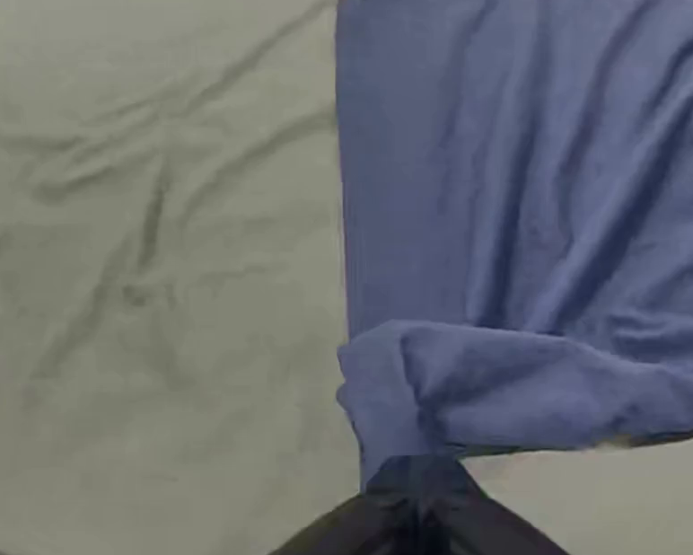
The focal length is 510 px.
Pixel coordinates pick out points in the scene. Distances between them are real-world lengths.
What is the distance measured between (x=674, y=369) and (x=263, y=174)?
28.4 centimetres

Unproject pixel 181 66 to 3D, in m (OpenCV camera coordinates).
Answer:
(-0.162, -0.196, 0.447)

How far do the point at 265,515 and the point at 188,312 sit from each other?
0.132m

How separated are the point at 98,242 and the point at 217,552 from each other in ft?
0.771

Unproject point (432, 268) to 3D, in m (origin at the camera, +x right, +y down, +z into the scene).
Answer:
(0.048, -0.005, 0.284)

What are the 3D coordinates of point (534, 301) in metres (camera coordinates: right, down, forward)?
(0.100, 0.014, 0.261)

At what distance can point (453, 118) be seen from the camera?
33.1 cm

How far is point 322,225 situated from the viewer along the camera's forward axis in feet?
1.040

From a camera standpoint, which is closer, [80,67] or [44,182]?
[44,182]

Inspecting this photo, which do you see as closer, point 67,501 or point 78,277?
point 67,501

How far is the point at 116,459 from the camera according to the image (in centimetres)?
27.9

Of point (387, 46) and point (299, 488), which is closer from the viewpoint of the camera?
point (299, 488)

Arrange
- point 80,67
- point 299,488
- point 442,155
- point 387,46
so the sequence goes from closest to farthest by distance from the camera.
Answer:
point 299,488, point 442,155, point 387,46, point 80,67

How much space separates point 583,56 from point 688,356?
24.0 centimetres

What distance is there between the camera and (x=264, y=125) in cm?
37.4

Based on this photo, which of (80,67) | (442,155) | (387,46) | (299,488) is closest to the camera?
(299,488)

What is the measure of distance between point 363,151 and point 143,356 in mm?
196

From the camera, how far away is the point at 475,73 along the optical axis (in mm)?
348

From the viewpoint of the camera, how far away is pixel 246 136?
37.3cm

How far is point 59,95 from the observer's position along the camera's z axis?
0.490m

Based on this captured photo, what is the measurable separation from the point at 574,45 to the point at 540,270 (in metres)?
0.205

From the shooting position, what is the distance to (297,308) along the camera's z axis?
296 millimetres

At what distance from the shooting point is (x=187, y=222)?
13.63 inches
